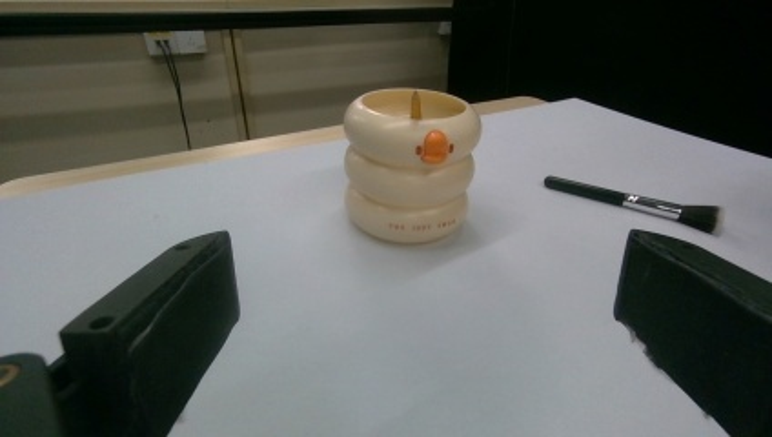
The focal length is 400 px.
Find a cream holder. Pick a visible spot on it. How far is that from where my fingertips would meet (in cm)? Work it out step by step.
Where the fingertips would meet: pixel (420, 244), depth ~ 11.4 cm
Cream holder: pixel (410, 128), depth ~ 25.8 cm
Ahead = object depth - fingertip depth = 25.8 - 11.4 = 14.4 cm
Right of the fingertips ~ 0.6 cm
Down from the fingertips ~ -6.6 cm
Total distance = sqrt(ahead**2 + right**2 + down**2) = sqrt(14.4**2 + 0.6**2 + (-6.6)**2) = 15.9 cm
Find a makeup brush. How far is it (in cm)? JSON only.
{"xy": [698, 215], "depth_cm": 34.2}
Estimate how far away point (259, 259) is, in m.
0.289
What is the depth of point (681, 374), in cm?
6.8
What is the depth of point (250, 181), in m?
0.388
